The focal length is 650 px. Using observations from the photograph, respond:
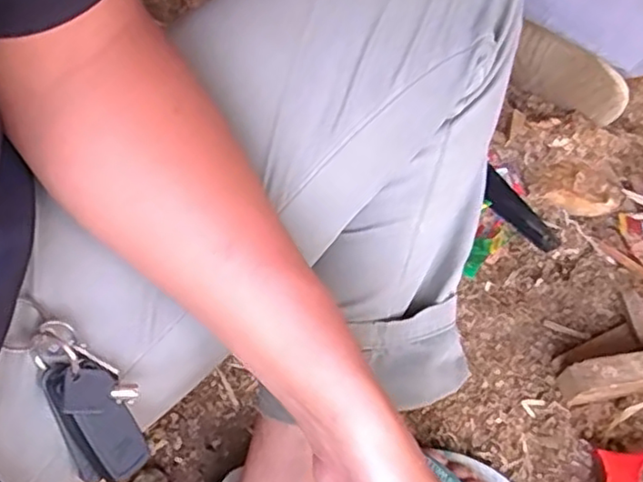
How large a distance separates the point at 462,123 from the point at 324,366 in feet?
0.621

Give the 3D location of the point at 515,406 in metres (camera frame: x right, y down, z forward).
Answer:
(0.188, 0.160, 0.621)

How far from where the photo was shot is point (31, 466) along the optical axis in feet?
1.105

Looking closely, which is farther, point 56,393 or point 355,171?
point 355,171

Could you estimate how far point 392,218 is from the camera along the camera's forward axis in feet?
1.390

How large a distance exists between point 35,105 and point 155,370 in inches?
6.27

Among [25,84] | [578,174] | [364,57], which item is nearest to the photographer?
[25,84]

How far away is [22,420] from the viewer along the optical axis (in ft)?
1.099

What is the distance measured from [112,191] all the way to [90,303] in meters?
0.078

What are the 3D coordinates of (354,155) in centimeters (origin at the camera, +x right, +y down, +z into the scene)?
(2.0, -5.1, 38.8)

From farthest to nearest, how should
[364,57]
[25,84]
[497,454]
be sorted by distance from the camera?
[497,454], [364,57], [25,84]

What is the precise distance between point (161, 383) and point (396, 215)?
7.02 inches

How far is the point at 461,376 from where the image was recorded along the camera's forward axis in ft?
1.600

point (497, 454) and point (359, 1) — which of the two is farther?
point (497, 454)

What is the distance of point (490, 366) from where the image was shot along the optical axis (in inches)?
25.47

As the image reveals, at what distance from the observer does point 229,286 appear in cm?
32.4

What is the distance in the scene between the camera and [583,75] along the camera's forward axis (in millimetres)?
852

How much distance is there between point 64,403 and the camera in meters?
0.332

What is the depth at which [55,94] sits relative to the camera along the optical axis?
0.307 meters

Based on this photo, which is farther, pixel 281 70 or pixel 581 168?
pixel 581 168

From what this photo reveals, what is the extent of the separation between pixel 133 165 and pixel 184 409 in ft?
1.158

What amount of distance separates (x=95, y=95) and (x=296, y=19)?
14.3 cm

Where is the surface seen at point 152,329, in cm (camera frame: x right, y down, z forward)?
(-9.5, 5.0, 37.2)
